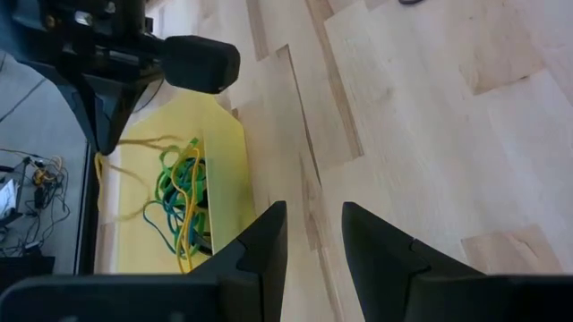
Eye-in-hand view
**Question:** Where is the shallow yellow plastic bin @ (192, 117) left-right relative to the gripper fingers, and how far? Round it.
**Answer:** Left: 12cm

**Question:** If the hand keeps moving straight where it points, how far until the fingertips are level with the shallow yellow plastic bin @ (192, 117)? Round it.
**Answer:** 21cm

